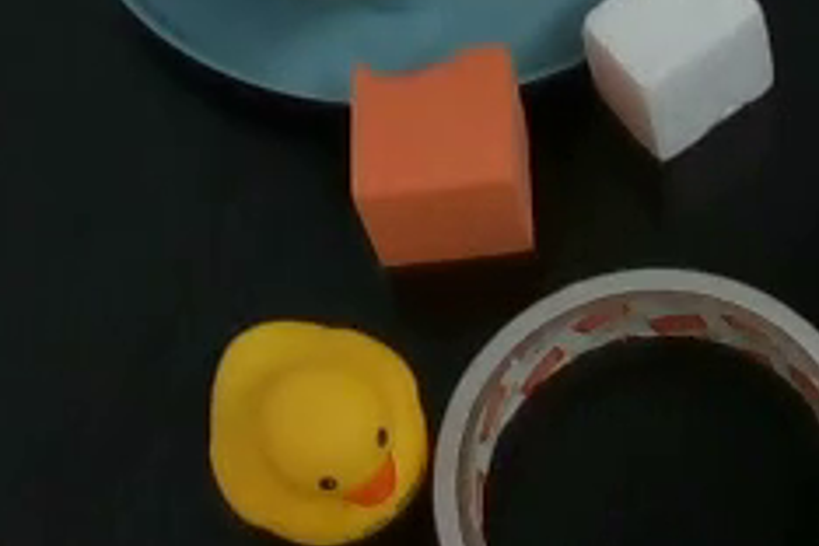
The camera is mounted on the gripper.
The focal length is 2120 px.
Is the arm less likely to bump nearby things while moving the tape roll than while moving the white cube near 680,36? Answer: No.
After swapping the tape roll with the orange block near 439,138, is the tape roll on the left or right side of the orange block near 439,138, as seen by the camera? Answer: Left.
To describe the tape roll compared to the orange block near 439,138 in real life, which word is inaccurate, bigger or smaller? Answer: Smaller.
If the camera swivels sideways, in which direction, right or left, is the tape roll lost before it is ever centred? Answer: Left.
Is the strip of image to the left of the white cube near 680,36 narrower than the strip to its right? Answer: No.
Suppose someone rolled the white cube near 680,36 directly at the orange block near 439,138. Would it head toward the right or left of the photo? Answer: Left.
